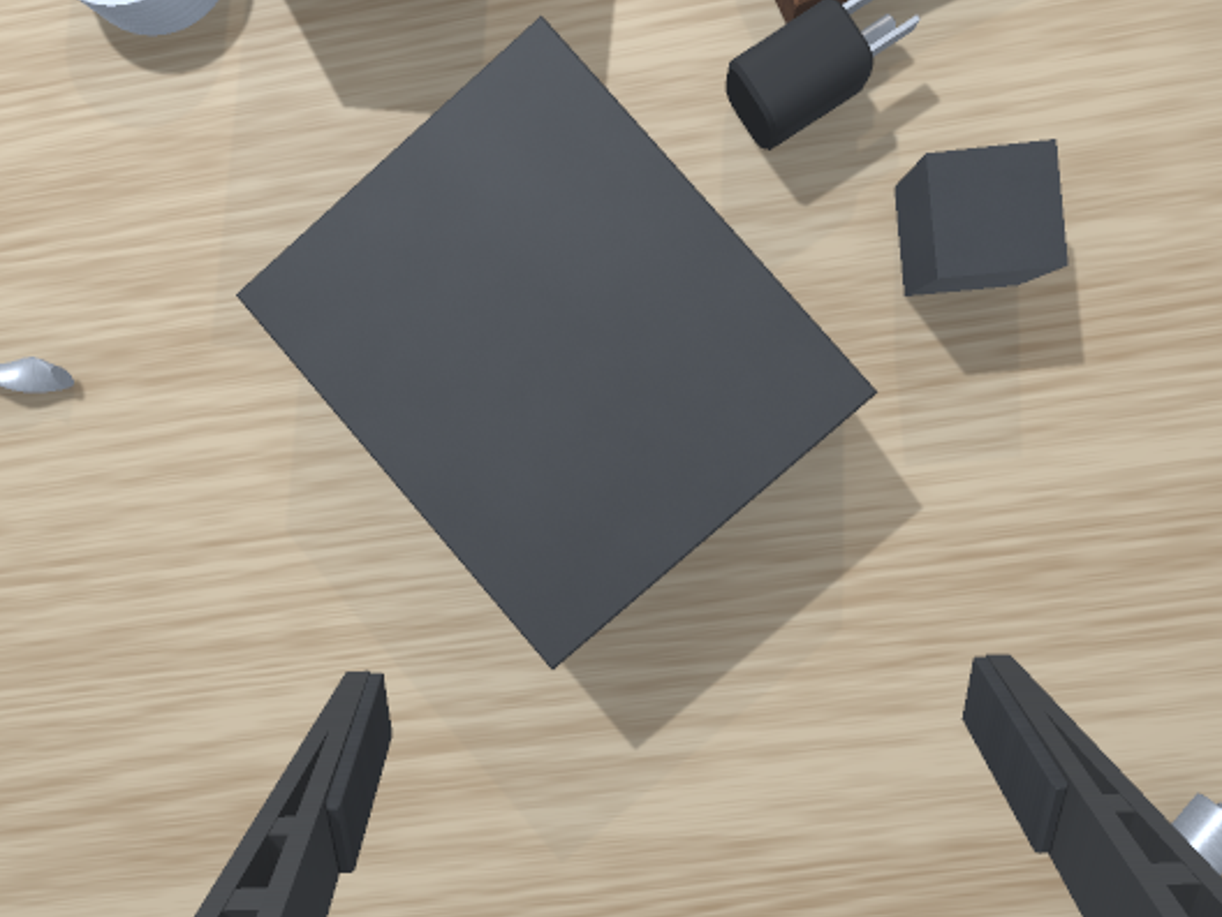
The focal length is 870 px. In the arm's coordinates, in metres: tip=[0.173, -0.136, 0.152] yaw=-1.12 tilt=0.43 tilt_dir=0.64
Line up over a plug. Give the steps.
Plug: at (808, 68)
Going straight down, the gripper lands at: (675, 553)
Error right in the image ≈ 0.038 m
Error up in the image ≈ 0.126 m
Image right, in the arm's axes = (cos(yaw), sin(yaw)) = (cos(-1.12), sin(-1.12)) = (0.436, -0.900)
Image up, in the arm's axes = (-sin(yaw), cos(yaw)) = (0.900, 0.436)
Move = error right * image right + error up * image up = 0.038 * (0.436, -0.900) + 0.126 * (0.900, 0.436) = (0.130, 0.021) m
New position = tip + move = (0.173, -0.136) + (0.130, 0.021) = (0.303, -0.115) m
Length of the move = sqrt(0.130^2 + 0.021^2) = 0.132 m
Lined up to begin with (within 0.02 m)? 0.132 >= 0.02, so no
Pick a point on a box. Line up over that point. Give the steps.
Box: at (554, 343)
Going straight down, the gripper lands at: (675, 553)
Error right in the image ≈ -0.027 m
Error up in the image ≈ 0.057 m
Image right, in the arm's axes = (cos(yaw), sin(yaw)) = (cos(-1.12), sin(-1.12)) = (0.436, -0.900)
Image up, in the arm's axes = (-sin(yaw), cos(yaw)) = (0.900, 0.436)
Move = error right * image right + error up * image up = -0.027 * (0.436, -0.900) + 0.057 * (0.900, 0.436) = (0.040, 0.049) m
New position = tip + move = (0.173, -0.136) + (0.040, 0.049) = (0.213, -0.087) m
Length of the move = sqrt(0.040^2 + 0.049^2) = 0.063 m
Lined up to begin with (within 0.02 m)? 0.063 >= 0.02, so no
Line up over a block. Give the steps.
Block: at (980, 218)
Going straight down, the gripper lands at: (675, 553)
Error right in the image ≈ 0.077 m
Error up in the image ≈ 0.085 m
Image right, in the arm's axes = (cos(yaw), sin(yaw)) = (cos(-1.12), sin(-1.12)) = (0.436, -0.900)
Image up, in the arm's axes = (-sin(yaw), cos(yaw)) = (0.900, 0.436)
Move = error right * image right + error up * image up = 0.077 * (0.436, -0.900) + 0.085 * (0.900, 0.436) = (0.110, -0.032) m
New position = tip + move = (0.173, -0.136) + (0.110, -0.032) = (0.283, -0.168) m
Length of the move = sqrt(0.110^2 + (-0.032)^2) = 0.115 m
Lined up to begin with (within 0.02 m)? 0.115 >= 0.02, so no
